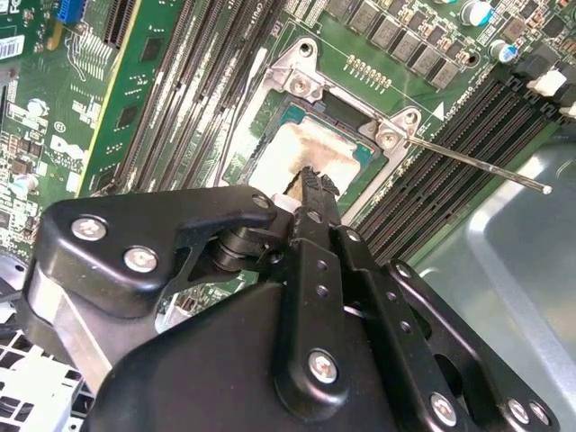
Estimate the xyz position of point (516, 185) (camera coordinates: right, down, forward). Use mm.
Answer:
(115, -14, 176)

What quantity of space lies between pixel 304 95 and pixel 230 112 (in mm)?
34

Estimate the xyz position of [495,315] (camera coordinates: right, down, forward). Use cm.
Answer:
(9.1, 4.4, 15.5)

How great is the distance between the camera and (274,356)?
0.066m

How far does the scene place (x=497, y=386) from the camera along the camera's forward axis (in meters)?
0.085

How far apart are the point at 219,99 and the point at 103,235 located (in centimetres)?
10.4

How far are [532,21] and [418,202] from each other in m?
0.087

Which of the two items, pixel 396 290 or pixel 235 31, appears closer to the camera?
pixel 396 290

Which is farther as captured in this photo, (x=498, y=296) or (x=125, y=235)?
(x=498, y=296)

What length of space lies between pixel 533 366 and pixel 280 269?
0.108 m

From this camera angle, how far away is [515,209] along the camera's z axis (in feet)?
0.567

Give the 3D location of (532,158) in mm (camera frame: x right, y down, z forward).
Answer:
(120, -27, 173)

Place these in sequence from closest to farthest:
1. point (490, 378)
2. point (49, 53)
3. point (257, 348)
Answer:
point (257, 348) → point (490, 378) → point (49, 53)

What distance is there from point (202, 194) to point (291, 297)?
0.042 meters

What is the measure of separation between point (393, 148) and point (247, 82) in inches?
2.83

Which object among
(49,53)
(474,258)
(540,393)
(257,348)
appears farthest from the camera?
(474,258)

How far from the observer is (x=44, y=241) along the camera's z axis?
0.064 m

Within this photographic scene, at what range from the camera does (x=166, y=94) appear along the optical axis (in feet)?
0.510

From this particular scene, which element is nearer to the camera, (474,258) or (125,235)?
(125,235)

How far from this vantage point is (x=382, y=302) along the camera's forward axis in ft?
0.294

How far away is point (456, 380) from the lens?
0.311 feet

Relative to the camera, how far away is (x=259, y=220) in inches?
4.24

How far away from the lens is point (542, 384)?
126 mm
